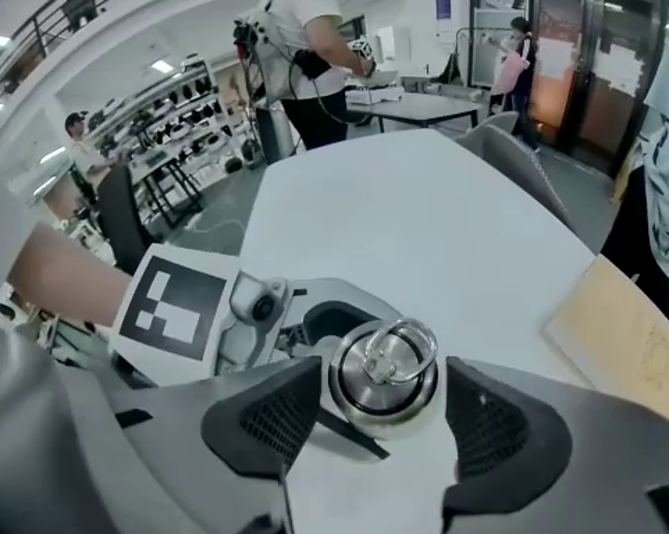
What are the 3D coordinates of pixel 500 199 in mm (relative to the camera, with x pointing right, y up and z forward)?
(317, 132, 316)

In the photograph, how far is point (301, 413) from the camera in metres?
0.08

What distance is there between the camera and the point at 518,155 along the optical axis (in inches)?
12.69

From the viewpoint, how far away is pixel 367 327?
0.11 m

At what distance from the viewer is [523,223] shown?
26.7 centimetres

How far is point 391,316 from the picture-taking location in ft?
0.51

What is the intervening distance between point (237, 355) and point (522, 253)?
364mm

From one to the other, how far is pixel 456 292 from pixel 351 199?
0.28 meters

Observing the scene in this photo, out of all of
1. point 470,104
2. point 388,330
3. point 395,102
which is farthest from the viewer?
point 395,102

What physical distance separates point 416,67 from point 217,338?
4.19 meters

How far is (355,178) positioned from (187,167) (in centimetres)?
368.3

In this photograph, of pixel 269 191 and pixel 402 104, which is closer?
pixel 269 191

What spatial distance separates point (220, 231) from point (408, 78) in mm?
3560

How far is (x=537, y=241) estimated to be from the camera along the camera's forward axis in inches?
9.39

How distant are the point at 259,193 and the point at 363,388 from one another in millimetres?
566

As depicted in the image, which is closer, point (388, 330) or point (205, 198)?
point (388, 330)

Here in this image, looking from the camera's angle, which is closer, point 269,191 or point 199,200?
point 269,191

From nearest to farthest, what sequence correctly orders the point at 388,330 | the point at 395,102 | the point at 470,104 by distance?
1. the point at 388,330
2. the point at 470,104
3. the point at 395,102

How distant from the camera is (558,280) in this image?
0.628 ft

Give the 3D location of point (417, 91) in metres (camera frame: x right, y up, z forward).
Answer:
(1.229, 2.866, 2.575)

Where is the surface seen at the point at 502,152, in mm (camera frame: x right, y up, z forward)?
(415, 295, 380)

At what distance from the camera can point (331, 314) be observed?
166 mm

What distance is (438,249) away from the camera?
28.6 centimetres
